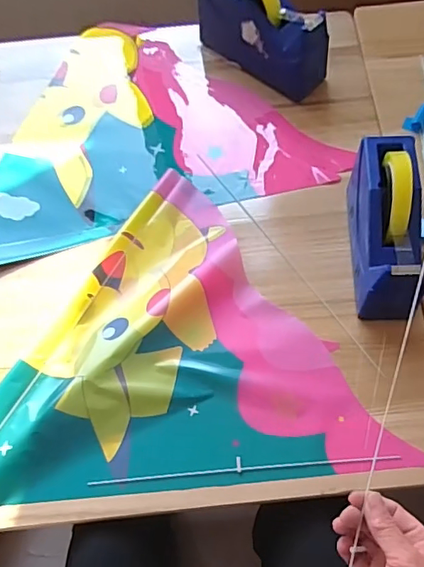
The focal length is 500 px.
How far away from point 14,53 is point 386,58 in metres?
0.59

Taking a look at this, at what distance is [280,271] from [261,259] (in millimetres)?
30

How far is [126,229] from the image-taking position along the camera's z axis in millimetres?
714

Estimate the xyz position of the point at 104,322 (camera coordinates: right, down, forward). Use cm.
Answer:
(-13.1, 5.8, 63.7)

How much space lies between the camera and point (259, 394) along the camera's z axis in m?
0.58

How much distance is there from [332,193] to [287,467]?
1.299ft

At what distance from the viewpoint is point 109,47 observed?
91.1cm

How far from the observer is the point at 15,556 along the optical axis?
36.78 inches

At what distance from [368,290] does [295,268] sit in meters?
0.12

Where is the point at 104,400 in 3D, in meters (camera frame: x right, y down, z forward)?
(-0.125, 0.144, 0.577)

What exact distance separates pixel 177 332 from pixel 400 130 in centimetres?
45.2

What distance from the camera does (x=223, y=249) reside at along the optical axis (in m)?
0.69

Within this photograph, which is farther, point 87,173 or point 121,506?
point 87,173

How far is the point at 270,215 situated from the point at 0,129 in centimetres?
43.1

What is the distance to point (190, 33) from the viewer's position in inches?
38.21

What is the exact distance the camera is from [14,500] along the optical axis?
1.770 feet

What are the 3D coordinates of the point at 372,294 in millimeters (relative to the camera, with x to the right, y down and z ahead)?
(189, 20, 579)

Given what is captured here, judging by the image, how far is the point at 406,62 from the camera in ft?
2.81

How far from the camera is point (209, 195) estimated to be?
745mm
